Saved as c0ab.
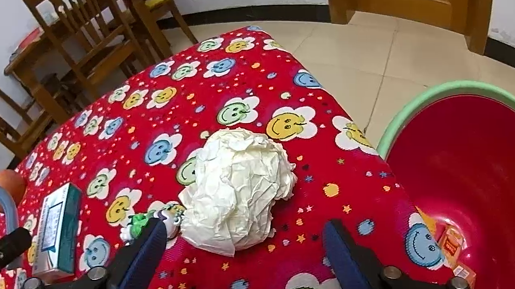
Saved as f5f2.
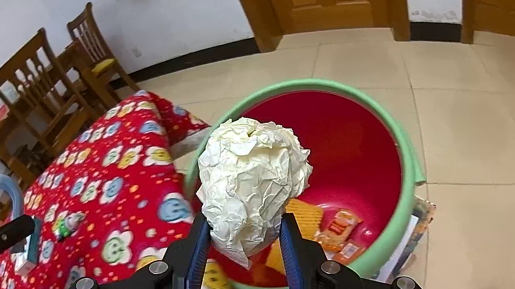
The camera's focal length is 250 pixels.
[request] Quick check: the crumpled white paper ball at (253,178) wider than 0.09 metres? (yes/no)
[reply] No
